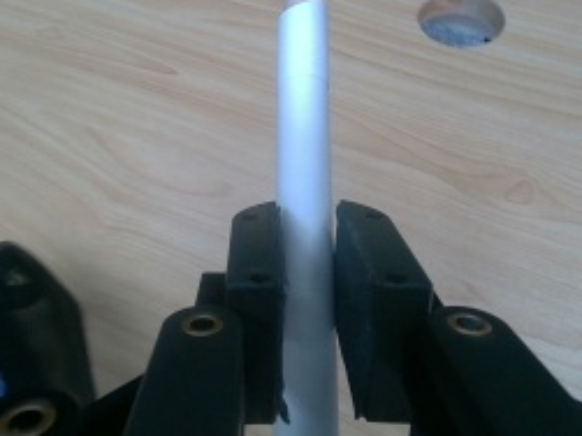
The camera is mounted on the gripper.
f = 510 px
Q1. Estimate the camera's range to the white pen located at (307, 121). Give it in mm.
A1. About 100 millimeters

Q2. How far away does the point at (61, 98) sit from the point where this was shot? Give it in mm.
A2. About 301 millimeters

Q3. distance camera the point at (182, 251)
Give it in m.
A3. About 0.24 meters

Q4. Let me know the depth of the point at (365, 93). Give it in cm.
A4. About 29 centimeters

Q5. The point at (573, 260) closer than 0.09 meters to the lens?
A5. Nope

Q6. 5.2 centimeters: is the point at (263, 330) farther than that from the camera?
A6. Yep

